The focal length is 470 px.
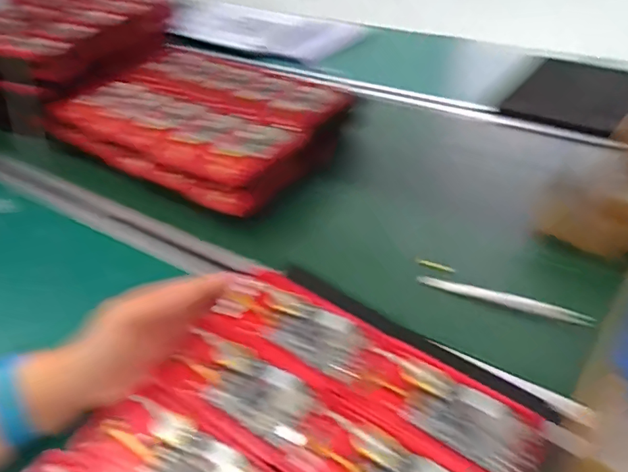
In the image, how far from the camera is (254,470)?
303 millimetres

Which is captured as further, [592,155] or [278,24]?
[278,24]

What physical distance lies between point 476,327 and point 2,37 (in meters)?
0.839

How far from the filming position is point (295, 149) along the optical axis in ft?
1.732

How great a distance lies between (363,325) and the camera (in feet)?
1.244

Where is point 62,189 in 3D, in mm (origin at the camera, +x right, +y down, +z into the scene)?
(-325, -60, 613)

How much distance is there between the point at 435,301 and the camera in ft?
1.890

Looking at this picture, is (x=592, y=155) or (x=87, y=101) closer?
(x=592, y=155)

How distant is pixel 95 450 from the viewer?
31.6 cm

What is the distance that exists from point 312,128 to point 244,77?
20.7cm

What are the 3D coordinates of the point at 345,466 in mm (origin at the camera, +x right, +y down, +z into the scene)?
(20, 147, 303)

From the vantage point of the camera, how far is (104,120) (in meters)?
0.626

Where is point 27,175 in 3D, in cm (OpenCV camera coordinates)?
(-39.3, -8.4, 65.1)

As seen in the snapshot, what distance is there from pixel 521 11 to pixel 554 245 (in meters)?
1.233

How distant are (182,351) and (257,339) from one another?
0.058m

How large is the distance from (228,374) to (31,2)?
3.381 ft

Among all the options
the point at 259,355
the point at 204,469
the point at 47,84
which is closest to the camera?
the point at 204,469

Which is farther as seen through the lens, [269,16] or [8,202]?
[269,16]

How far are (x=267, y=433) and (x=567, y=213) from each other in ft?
1.199

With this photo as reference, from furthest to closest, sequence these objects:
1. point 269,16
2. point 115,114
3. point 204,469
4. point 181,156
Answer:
point 269,16
point 115,114
point 181,156
point 204,469

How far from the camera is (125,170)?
23.72 inches

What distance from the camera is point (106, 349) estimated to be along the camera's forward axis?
0.332 metres

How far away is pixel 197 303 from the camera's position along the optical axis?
0.391m
